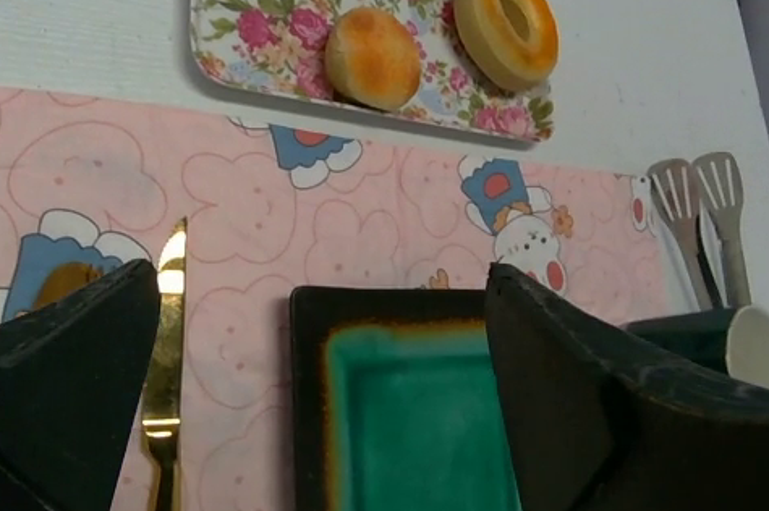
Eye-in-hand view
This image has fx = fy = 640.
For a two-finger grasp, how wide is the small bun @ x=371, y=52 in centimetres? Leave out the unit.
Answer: 6.3
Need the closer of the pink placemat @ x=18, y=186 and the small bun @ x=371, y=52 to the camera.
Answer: pink placemat
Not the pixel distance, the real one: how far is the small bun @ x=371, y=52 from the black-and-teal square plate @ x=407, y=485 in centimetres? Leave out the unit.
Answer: 26.0
